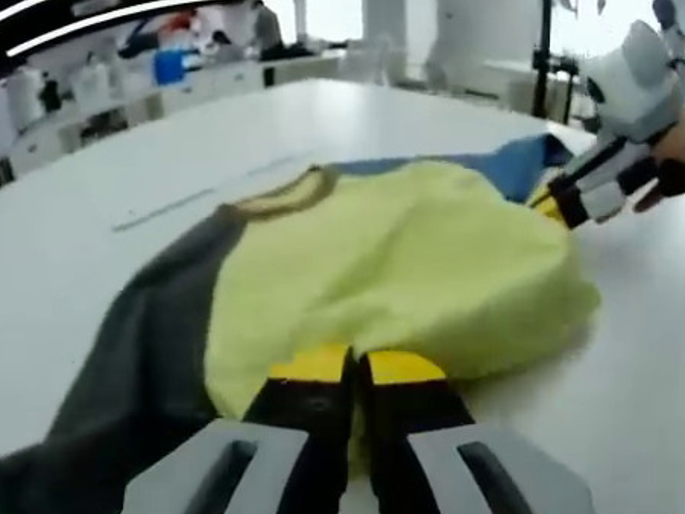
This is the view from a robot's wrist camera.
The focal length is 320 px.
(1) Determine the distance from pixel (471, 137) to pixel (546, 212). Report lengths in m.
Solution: 0.285 m.
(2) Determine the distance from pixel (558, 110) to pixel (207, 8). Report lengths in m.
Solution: 6.409 m.
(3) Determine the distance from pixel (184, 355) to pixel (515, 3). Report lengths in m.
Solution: 5.111 m.
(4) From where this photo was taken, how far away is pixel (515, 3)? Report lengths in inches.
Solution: 115.9 in.
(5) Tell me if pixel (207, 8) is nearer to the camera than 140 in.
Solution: No.
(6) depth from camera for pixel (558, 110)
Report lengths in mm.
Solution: 1387 mm.
